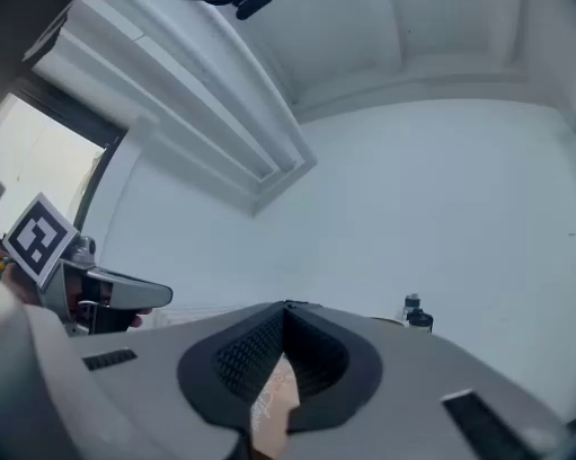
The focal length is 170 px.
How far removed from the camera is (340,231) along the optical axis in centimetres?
101.2

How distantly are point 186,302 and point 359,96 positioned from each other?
232.3cm

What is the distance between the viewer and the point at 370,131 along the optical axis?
108.3 cm

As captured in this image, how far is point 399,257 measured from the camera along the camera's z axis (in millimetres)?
818

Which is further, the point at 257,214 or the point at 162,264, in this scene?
the point at 257,214

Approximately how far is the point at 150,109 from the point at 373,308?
5.473ft

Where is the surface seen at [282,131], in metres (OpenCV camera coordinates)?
(-0.037, -0.687, 1.067)

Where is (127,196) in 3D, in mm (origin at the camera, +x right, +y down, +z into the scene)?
(-800, -151, 643)

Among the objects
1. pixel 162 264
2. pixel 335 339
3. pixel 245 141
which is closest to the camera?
pixel 335 339

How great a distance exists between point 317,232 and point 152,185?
3.324ft

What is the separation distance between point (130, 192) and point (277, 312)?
99.0 cm

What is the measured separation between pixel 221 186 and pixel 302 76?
183.6 centimetres

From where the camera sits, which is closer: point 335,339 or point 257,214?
point 335,339

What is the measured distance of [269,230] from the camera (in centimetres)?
126.6

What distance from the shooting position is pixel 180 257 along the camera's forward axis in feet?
2.920

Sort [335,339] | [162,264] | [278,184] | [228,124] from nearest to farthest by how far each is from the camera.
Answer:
[335,339]
[162,264]
[228,124]
[278,184]

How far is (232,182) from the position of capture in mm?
1235

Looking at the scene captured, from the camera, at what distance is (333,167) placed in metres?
1.156

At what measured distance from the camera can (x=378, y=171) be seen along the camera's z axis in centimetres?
98.9

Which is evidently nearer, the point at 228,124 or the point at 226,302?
the point at 228,124

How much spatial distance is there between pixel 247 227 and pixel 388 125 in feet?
4.449

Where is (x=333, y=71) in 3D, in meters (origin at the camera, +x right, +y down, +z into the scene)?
(0.573, -1.934, 1.550)

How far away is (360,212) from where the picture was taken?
0.983m
